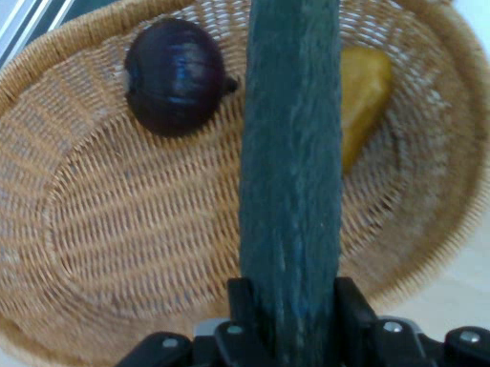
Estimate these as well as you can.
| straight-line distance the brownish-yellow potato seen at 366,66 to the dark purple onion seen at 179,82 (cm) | 12.2 |
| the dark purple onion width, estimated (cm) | 7.6 |
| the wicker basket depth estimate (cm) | 44.7 |
